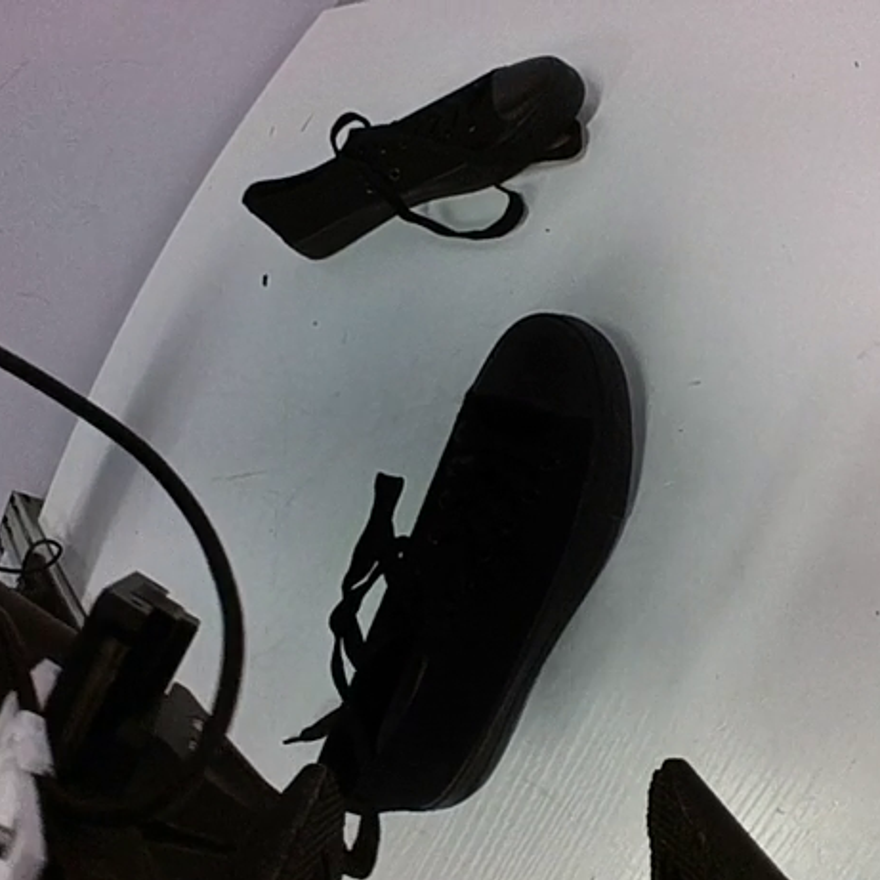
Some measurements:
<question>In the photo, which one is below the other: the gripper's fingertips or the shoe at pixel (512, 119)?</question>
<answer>the gripper's fingertips</answer>
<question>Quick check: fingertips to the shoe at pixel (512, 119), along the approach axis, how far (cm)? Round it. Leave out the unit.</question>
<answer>36</answer>
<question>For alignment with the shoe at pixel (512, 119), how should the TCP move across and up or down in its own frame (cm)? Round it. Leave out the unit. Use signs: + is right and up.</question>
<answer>[1, 11]</answer>
